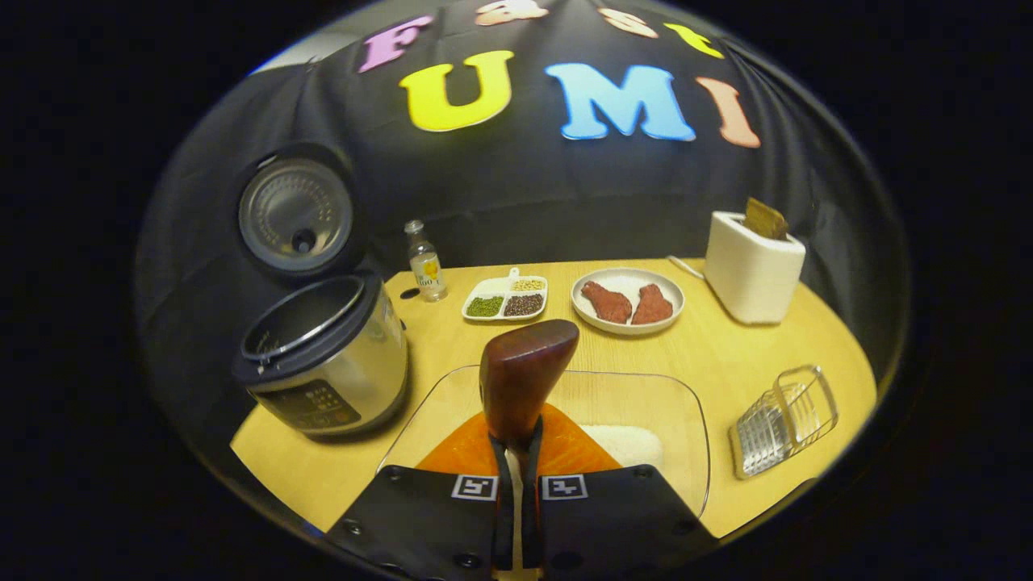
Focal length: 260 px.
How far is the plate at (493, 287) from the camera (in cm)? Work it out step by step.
Real size: about 16.4 cm
Edges: (469, 294), (547, 293)
Apparent size = sqrt((547 - 469)^2 + (294 - 293)^2) = 78 px
Depth = focal length * real size / apparent size = 260 * 16.4 / 78 = 54.7 cm
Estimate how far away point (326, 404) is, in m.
0.182
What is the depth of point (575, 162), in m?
0.554
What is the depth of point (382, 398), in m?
0.231
